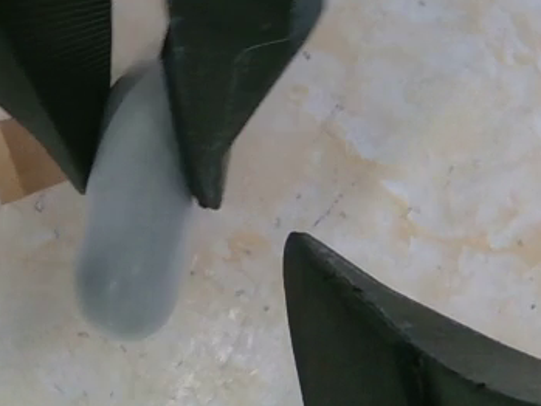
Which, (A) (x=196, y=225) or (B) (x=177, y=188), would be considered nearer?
(B) (x=177, y=188)

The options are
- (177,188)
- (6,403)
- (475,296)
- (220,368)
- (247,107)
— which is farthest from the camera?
(475,296)

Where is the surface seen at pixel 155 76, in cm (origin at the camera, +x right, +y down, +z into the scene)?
(-2.5, -2.7, 14.1)

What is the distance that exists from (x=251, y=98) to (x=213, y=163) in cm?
2.6

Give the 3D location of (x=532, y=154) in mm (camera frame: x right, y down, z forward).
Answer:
(97, -19, 273)

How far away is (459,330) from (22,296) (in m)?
0.16

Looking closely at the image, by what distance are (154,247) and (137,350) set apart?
101 millimetres

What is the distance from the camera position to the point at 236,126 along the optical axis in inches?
4.59

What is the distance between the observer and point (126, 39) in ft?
0.74

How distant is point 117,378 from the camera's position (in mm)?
229

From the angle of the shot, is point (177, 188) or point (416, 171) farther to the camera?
point (416, 171)

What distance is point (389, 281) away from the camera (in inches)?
10.13

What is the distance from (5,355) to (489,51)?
0.21m

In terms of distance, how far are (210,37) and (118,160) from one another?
5.1 cm

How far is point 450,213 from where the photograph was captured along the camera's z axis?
26.4cm

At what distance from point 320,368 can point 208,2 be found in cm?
7.0

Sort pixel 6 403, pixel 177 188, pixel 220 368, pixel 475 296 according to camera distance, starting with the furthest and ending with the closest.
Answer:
1. pixel 475 296
2. pixel 220 368
3. pixel 6 403
4. pixel 177 188

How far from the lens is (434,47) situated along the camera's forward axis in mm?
260

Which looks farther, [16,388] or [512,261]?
[512,261]

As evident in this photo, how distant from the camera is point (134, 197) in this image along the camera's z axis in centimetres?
13.8

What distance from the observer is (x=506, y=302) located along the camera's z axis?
0.27 m

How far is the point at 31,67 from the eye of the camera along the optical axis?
0.358 feet

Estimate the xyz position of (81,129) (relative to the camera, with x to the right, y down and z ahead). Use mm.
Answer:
(-40, -15, 135)
